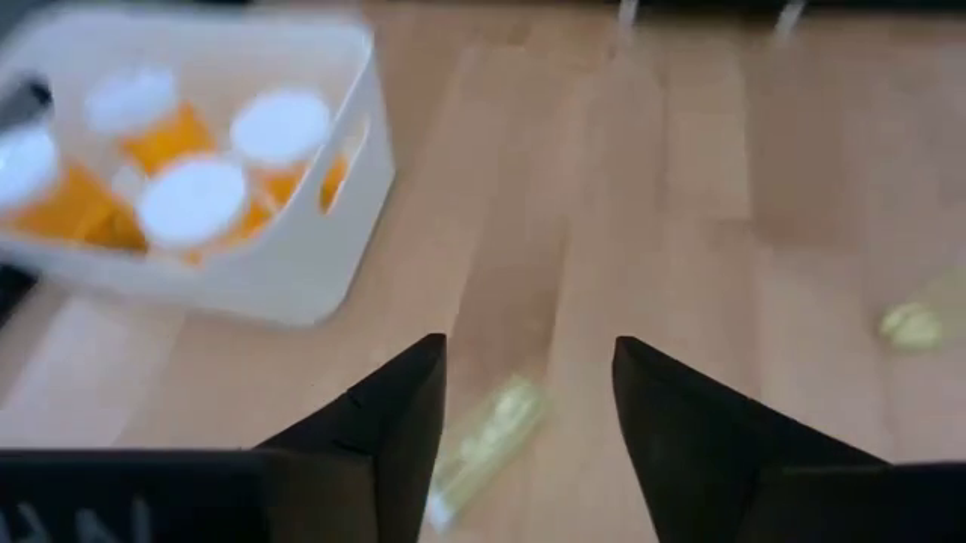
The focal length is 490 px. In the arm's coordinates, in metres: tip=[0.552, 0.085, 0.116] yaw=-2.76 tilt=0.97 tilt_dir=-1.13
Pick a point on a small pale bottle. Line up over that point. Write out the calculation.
Small pale bottle: at (483, 430)
Where the gripper would land: (536, 477)
Gap right in the image ≈ -0.021 m
Gap up in the image ≈ 0.019 m
Image right, in the arm's axes = (cos(yaw), sin(yaw)) = (cos(-2.76), sin(-2.76)) = (-0.928, -0.372)
Image up, in the arm's axes = (-sin(yaw), cos(yaw)) = (0.372, -0.928)
Move = gap right × image right + gap up × image up = -0.021 × (-0.928, -0.372) + 0.019 × (0.372, -0.928) = (0.027, -0.010) m
New position = tip + move = (0.552, 0.085) + (0.027, -0.010) = (0.579, 0.075) m
Distance to move = √(0.027² + (-0.010)²) = 0.029 m
Lined up before the move (within 0.02 m)? 0.029 ≥ 0.02, so no
